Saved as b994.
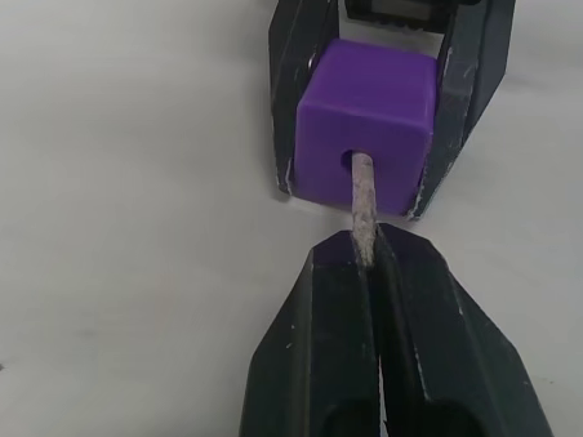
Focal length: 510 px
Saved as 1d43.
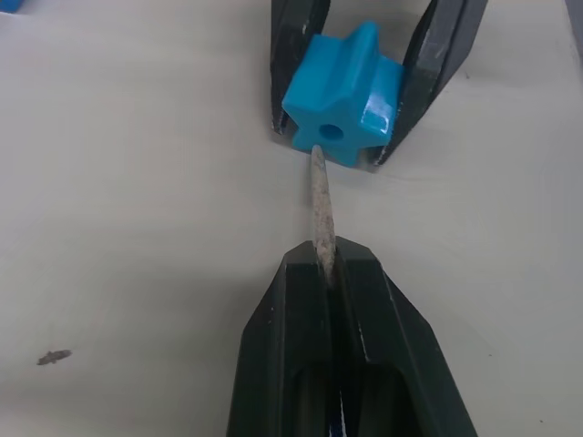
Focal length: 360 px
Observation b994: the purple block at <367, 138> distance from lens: 4 inches
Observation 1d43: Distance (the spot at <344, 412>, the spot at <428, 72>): 3 inches
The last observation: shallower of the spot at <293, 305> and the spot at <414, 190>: the spot at <293, 305>
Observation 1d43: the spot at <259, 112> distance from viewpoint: 5 inches
